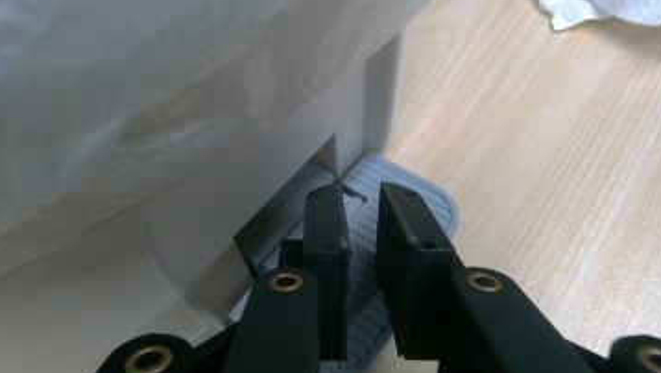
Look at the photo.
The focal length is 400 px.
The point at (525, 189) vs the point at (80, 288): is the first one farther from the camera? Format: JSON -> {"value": true}
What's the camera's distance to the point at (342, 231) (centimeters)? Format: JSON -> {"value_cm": 7.9}
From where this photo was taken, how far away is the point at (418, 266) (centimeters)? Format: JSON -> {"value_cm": 7.0}
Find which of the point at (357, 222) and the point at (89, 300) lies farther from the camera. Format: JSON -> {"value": "point at (357, 222)"}
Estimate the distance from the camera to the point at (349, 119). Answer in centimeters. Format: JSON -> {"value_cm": 9.9}
